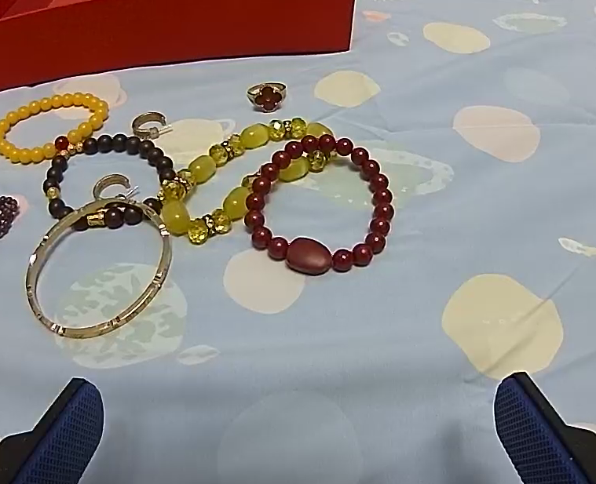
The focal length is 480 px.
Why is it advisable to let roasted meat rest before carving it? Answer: Resting allows the meat to retain more of its juices when it is carved.
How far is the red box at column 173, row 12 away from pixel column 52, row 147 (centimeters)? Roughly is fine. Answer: 10 cm.
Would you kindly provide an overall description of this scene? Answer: Several pieces of jewellery, including beaded bracelets, a metal bangle and a ring, are laid out on a light blue patterned cloth. Part of a red object with straight edges is visible at the upper left. Two dark gripper fingers extend into view from the lower corners.
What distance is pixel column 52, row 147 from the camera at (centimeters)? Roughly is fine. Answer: 22 cm.
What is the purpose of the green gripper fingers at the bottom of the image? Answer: The gripper fingers are dark blue and black, not green; they are for grasping objects.
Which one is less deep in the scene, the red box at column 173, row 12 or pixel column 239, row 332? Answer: Pixel column 239, row 332.
